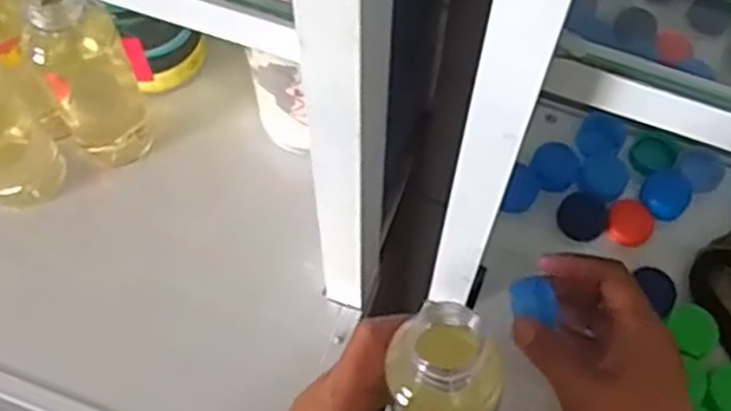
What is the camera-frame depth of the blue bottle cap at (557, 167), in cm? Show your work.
Edge pixels: (529, 167), (581, 167)
True span parallel to the image plane ≈ 3.5 cm
Span in the image = 581 - 529 = 52 px
Focal length ≈ 780 px
Depth = focal length × true span / span in the image = 780 × 3.5 / 52 = 52.5 cm
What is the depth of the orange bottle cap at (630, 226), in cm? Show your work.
Edge pixels: (630, 198), (630, 248)
True span parallel to the image plane ≈ 3.3 cm
Span in the image = 248 - 198 = 50 px
Depth = focal length × true span / span in the image = 780 × 3.3 / 50 = 51.5 cm
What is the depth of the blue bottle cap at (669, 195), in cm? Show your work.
Edge pixels: (639, 193), (693, 193)
True span parallel to the image plane ≈ 3.6 cm
Span in the image = 693 - 639 = 54 px
Depth = focal length × true span / span in the image = 780 × 3.6 / 54 = 52.0 cm
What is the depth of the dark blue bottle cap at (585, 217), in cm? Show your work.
Edge pixels: (555, 217), (609, 217)
True span parallel to the image plane ≈ 3.6 cm
Span in the image = 609 - 555 = 54 px
Depth = focal length × true span / span in the image = 780 × 3.6 / 54 = 52.0 cm
